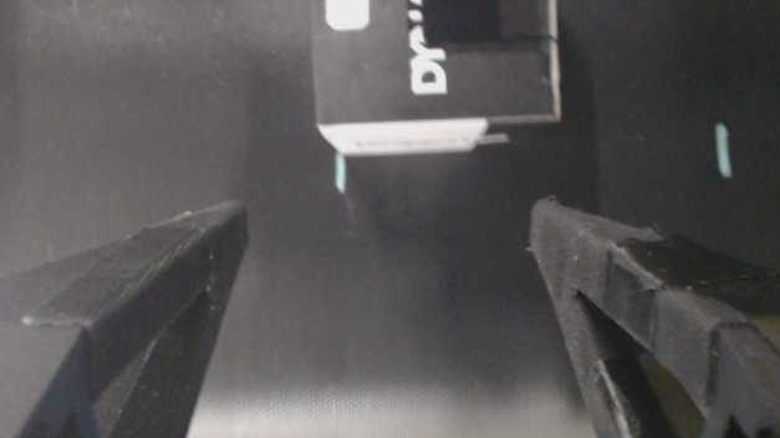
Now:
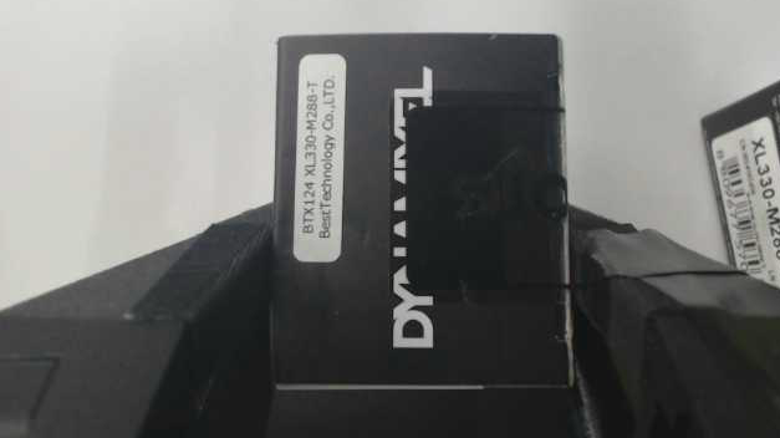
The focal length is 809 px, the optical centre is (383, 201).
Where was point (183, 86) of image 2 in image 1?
out of view
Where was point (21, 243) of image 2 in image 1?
out of view
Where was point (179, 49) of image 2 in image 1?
out of view
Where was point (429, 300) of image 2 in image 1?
moved
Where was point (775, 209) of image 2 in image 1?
out of view
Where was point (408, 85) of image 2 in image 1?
out of view
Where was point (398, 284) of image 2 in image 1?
moved
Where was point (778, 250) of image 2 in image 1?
out of view
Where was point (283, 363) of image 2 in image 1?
moved
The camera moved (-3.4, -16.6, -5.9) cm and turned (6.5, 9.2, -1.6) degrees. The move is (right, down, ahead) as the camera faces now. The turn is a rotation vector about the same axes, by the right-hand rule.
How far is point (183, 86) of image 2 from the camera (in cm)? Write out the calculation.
In image 1: out of view, so can't triangulate
Depth ≈ 19.5 cm
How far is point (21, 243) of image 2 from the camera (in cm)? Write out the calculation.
In image 1: out of view, so can't triangulate
Depth ≈ 18.8 cm
